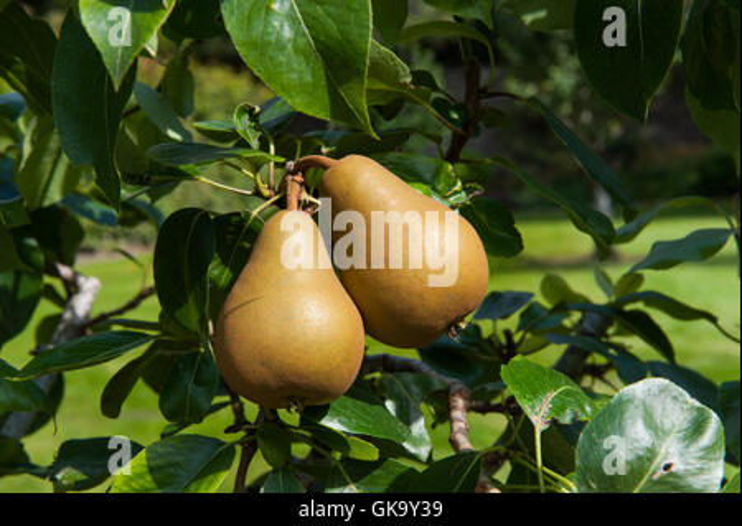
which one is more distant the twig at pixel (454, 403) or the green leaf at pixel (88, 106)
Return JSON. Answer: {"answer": "twig"}
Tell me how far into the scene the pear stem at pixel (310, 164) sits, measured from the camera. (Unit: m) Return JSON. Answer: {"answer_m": 0.579}
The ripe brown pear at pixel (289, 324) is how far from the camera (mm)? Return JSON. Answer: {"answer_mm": 522}
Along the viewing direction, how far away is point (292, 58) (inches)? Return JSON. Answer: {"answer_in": 20.4}
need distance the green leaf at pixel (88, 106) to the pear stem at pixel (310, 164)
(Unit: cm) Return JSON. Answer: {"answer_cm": 10.8}
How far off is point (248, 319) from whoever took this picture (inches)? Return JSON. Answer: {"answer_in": 20.9}
